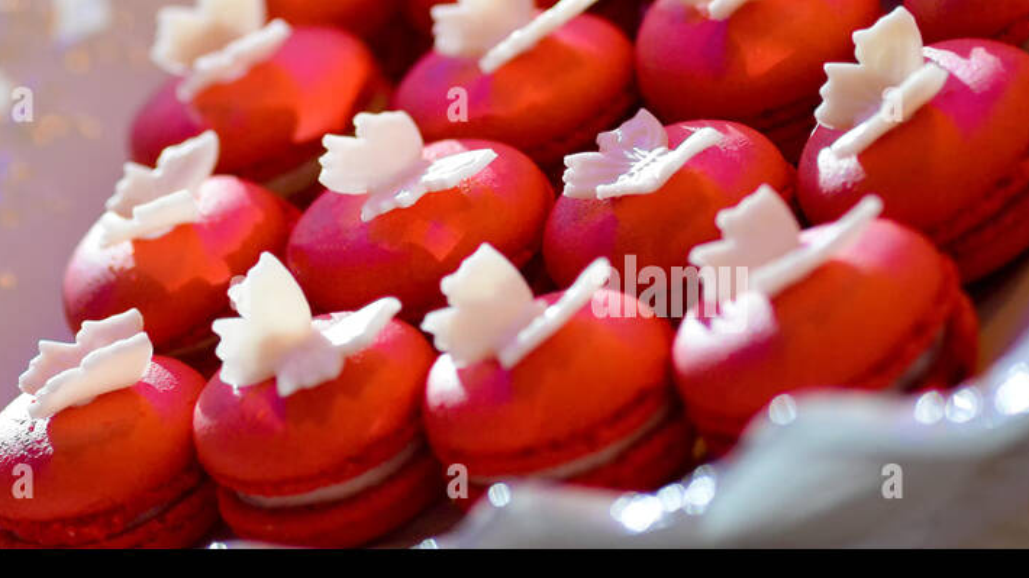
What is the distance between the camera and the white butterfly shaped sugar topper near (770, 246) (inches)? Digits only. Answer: 16.1
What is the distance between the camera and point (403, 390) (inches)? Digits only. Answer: 16.9
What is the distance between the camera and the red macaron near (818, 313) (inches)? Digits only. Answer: 15.8
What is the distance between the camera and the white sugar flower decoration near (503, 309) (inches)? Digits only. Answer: 16.5
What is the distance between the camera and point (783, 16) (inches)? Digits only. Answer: 18.1
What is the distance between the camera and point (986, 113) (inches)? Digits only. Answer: 16.5
